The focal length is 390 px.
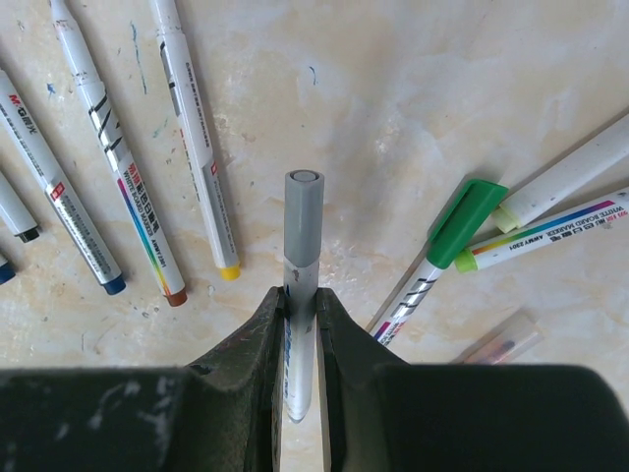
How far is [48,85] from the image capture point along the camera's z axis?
0.15 m

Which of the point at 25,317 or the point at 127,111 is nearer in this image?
the point at 127,111

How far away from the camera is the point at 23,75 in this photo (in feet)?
0.48

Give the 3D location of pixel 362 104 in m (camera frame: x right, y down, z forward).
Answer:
(0.018, -0.052, 0.148)

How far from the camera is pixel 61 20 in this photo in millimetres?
133

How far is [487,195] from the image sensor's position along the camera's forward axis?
0.15 metres

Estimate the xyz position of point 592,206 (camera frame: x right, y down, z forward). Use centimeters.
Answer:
(11.2, -1.3, 15.3)

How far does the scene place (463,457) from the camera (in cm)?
3.0

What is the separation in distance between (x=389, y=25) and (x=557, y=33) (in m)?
0.06

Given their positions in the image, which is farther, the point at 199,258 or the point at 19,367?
the point at 19,367

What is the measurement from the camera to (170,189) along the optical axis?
0.543 feet

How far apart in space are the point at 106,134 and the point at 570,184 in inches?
7.06

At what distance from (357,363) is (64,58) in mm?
155

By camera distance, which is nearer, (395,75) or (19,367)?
(395,75)

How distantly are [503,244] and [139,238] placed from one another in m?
0.16

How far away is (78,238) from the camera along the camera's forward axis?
168 millimetres

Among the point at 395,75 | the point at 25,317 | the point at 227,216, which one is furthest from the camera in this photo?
the point at 25,317

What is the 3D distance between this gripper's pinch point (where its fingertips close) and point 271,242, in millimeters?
35

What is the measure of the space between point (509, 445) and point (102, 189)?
7.03 inches

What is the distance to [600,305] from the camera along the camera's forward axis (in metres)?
0.18

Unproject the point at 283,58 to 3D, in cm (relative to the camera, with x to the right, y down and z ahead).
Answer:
(-1.1, -6.7, 14.2)

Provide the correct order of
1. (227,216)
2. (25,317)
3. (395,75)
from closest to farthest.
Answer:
(395,75) → (227,216) → (25,317)

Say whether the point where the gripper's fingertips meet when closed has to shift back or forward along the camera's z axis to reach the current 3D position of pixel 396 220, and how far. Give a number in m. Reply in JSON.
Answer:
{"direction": "forward", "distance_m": 0.019}

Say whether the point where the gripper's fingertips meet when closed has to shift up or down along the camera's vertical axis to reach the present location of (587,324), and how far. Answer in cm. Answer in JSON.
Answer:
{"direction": "down", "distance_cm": 2.2}

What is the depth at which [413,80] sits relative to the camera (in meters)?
0.14

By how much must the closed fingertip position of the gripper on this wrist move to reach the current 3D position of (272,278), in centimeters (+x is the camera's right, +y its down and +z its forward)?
(-1.6, -0.1, 3.4)

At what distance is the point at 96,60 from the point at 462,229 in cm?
15.7
